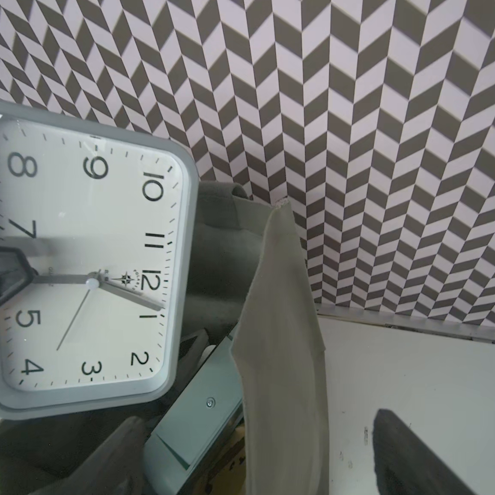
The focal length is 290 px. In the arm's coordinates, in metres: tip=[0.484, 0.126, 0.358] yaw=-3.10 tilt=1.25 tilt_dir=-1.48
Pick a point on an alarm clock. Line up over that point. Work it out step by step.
Alarm clock: at (78, 191)
Going straight down, the gripper lands: below the image
Error right in the image: about -0.082 m
Error up in the image: about 0.098 m
Image right, in the arm's axes = (cos(yaw), sin(yaw)) = (cos(-3.10), sin(-3.10)) = (-0.999, -0.042)
Image up, in the arm's axes = (-sin(yaw), cos(yaw)) = (0.042, -0.999)
Move = error right * image right + error up * image up = -0.082 * (-0.999, -0.042) + 0.098 * (0.042, -0.999) = (0.086, -0.094) m
Target = tip + move = (0.484, 0.126) + (0.086, -0.094) = (0.570, 0.032) m
Length of the move = sqrt(0.086^2 + (-0.094)^2) = 0.127 m
Lined up already (within 0.02 m)? 0.127 >= 0.02, so no
